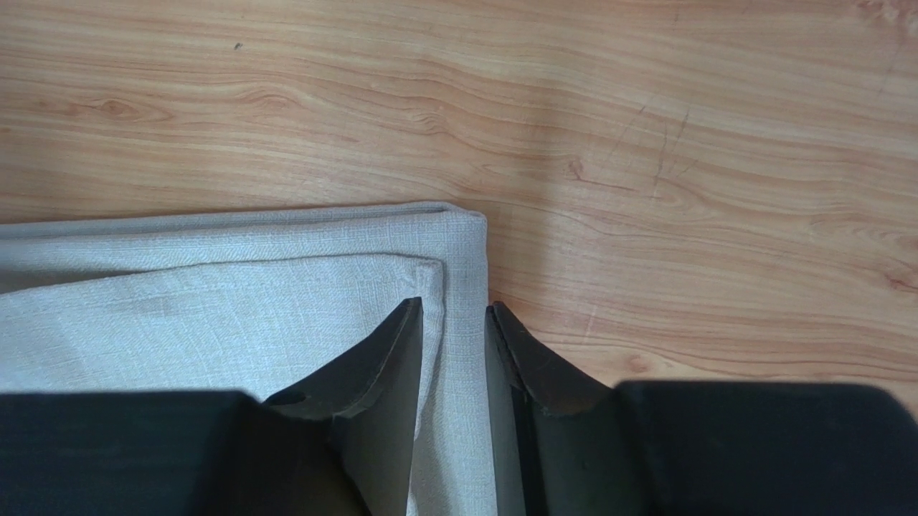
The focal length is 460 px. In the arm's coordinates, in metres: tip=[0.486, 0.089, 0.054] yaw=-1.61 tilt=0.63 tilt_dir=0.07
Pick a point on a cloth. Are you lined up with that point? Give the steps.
Cloth: at (189, 302)
Spot straight below the gripper: (458, 283)
Error right in the picture ≈ -0.110 m
Error up in the picture ≈ -0.009 m
Picture right, in the arm's axes = (cos(yaw), sin(yaw)) = (cos(-1.61), sin(-1.61)) = (-0.039, -0.999)
Picture up, in the arm's axes = (-sin(yaw), cos(yaw)) = (0.999, -0.039)
Move = error right * picture right + error up * picture up = -0.110 * (-0.039, -0.999) + (-0.009) * (0.999, -0.039) = (-0.005, 0.110) m
New position = tip + move = (0.486, 0.089) + (-0.005, 0.110) = (0.481, 0.199) m
Distance to move = sqrt((-0.005)^2 + 0.110^2) = 0.110 m
Lined up (within 0.02 m)? 0.110 >= 0.02, so no
